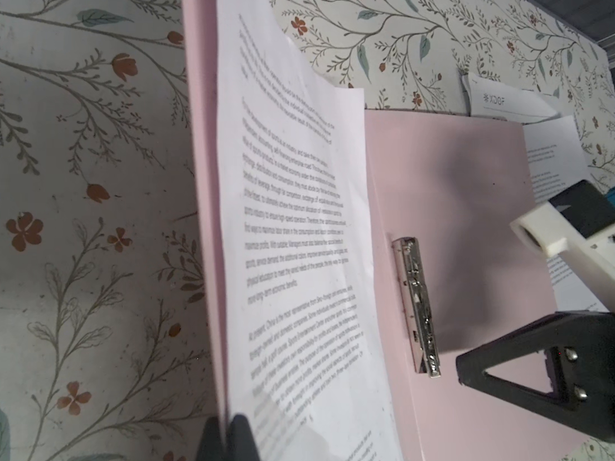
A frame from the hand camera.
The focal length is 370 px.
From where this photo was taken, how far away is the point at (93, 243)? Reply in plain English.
Relative to the camera, the point at (93, 243) sits at a depth of 17.6 cm.
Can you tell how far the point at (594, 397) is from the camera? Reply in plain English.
Seen from the camera, the point at (594, 397) lies at a depth of 26.8 cm.
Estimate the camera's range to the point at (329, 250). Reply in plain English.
Looking through the camera, the point at (329, 250) is about 17.7 cm away.
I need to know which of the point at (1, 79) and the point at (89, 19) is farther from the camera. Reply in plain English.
As for the point at (1, 79) and the point at (89, 19), the farther away is the point at (89, 19).
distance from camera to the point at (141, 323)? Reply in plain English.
The camera sees the point at (141, 323) at a depth of 18.6 cm.
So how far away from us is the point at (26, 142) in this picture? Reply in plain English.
The point at (26, 142) has a depth from the camera of 16.2 cm.
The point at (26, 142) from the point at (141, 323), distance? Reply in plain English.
The point at (26, 142) and the point at (141, 323) sit about 10.5 cm from each other.
